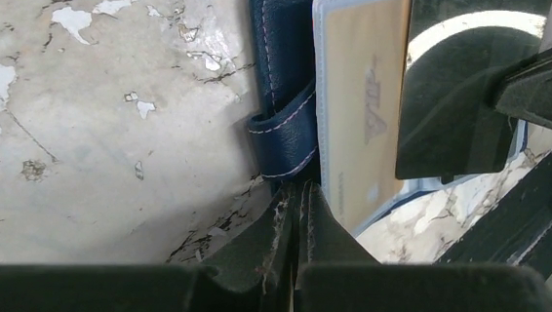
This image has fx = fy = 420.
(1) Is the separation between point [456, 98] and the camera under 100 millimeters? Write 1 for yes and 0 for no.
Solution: 0
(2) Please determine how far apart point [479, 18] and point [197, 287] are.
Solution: 154 millimeters
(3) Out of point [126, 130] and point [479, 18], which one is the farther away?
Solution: point [479, 18]
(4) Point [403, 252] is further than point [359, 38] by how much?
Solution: 75 millimeters
